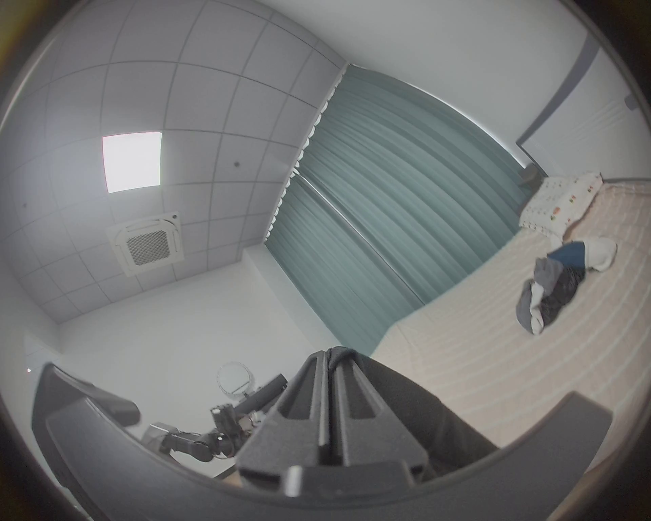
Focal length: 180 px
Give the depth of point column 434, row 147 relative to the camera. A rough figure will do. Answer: 1.3 meters.
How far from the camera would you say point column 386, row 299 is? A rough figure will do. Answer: 2.1 meters.
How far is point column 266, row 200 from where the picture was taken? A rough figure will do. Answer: 2.6 meters.
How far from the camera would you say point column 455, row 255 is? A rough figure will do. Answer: 1.5 meters.
